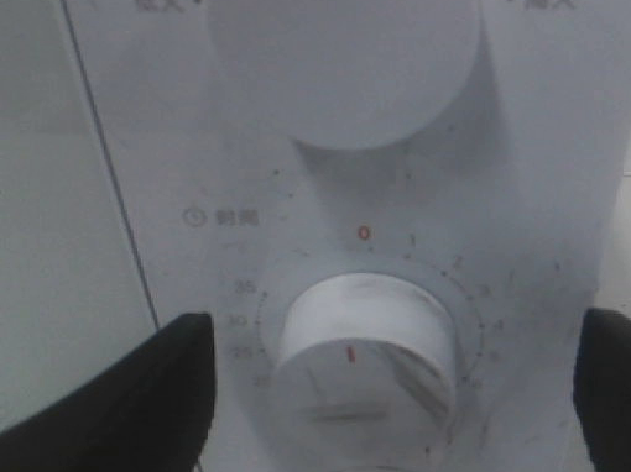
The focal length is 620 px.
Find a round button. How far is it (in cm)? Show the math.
Position in the image: (344, 38)
Edges: (210, 35), (478, 35)
Size in the image = 478 - 210 = 268 px
Physical size ≈ 3.6 cm
Depth = focal length × physical size / size in the image = 620 × 3.6 / 268 = 8.3 cm
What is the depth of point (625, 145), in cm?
10.8
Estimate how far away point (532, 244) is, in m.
0.12
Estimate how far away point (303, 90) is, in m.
0.09
